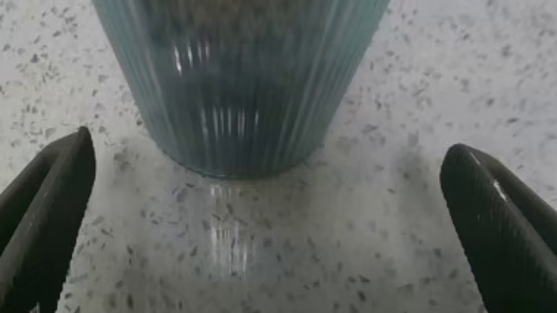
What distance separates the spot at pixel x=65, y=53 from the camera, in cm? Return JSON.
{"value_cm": 18.0}
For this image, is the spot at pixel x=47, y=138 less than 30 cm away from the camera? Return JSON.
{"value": true}
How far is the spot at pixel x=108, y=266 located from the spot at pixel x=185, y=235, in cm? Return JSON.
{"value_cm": 2.6}
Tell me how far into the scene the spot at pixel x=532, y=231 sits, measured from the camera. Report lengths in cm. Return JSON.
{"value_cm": 9.7}
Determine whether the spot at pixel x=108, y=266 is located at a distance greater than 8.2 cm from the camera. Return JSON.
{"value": true}
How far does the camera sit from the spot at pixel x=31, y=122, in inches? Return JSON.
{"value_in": 6.5}
